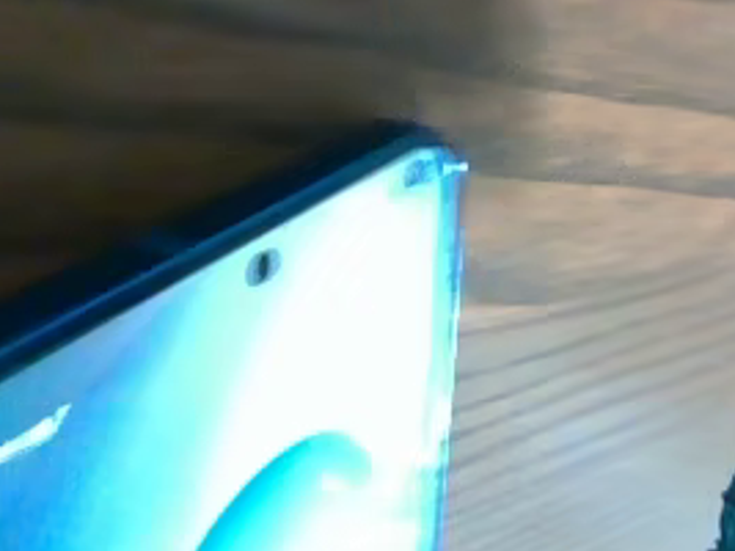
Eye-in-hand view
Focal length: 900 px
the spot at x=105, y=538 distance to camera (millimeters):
86
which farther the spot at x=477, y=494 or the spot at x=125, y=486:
spot at x=477, y=494
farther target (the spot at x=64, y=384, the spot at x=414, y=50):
spot at x=414, y=50
